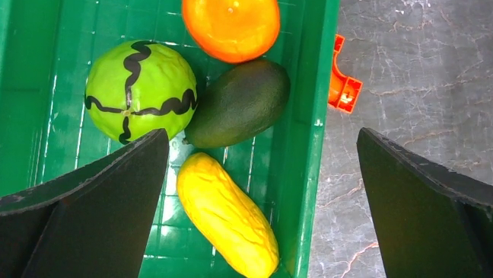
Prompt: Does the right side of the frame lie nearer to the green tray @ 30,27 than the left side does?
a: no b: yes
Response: a

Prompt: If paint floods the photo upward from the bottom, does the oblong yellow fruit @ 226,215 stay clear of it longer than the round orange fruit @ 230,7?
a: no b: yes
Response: a

